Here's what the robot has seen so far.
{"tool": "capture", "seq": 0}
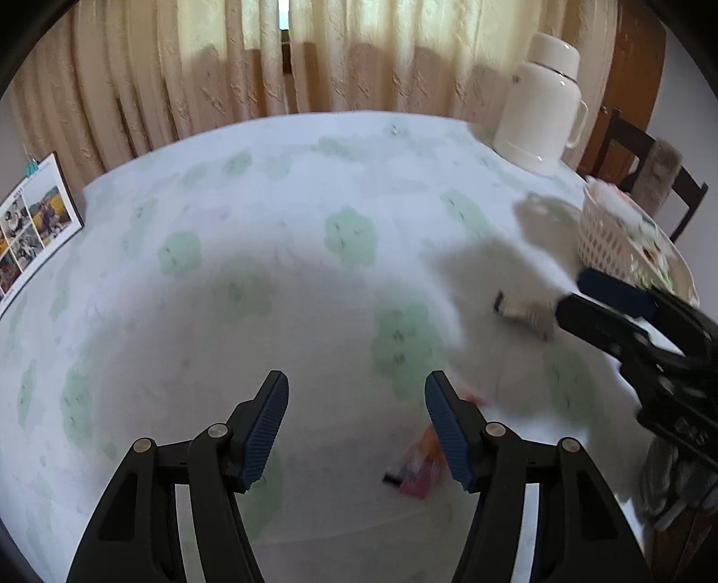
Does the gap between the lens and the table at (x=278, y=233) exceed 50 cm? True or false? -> false
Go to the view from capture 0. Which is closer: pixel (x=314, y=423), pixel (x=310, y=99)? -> pixel (x=314, y=423)
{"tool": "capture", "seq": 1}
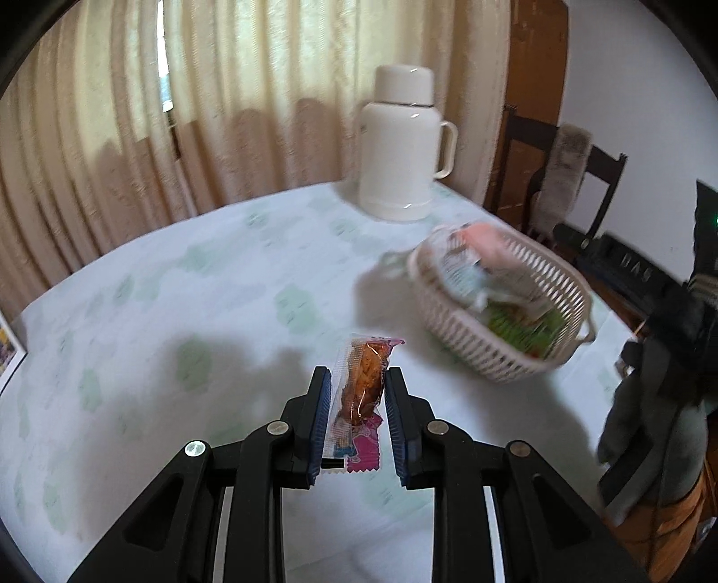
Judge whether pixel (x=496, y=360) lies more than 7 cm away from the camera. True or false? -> true
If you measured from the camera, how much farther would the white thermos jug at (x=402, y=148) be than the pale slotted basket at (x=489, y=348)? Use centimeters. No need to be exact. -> about 16 cm
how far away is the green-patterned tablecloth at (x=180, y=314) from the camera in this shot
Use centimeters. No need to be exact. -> about 27 cm
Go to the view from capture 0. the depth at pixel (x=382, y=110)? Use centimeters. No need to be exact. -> about 74 cm
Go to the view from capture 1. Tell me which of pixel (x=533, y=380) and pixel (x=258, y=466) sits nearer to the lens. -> pixel (x=258, y=466)
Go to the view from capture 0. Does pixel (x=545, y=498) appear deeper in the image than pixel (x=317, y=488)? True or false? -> false
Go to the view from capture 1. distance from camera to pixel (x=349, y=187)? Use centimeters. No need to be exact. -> about 48 cm
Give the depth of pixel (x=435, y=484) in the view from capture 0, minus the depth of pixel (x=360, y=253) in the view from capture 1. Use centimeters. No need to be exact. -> -24 cm
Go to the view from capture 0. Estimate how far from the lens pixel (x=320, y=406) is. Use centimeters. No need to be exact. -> about 14 cm
